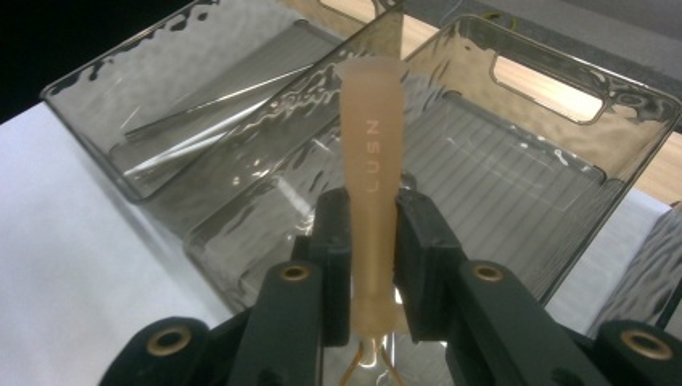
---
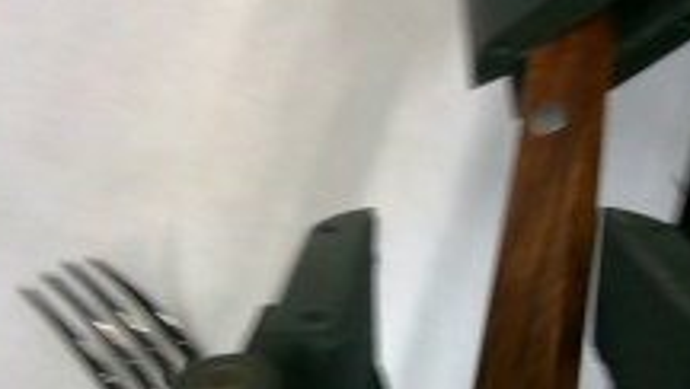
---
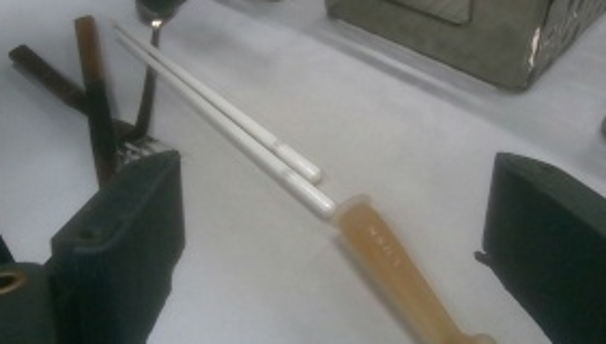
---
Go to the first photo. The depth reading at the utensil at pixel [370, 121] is 8.1 centimetres.
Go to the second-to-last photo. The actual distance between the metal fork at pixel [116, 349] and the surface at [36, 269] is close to 2.8 centimetres.
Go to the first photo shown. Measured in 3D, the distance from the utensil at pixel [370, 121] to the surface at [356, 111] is 0.4 centimetres.
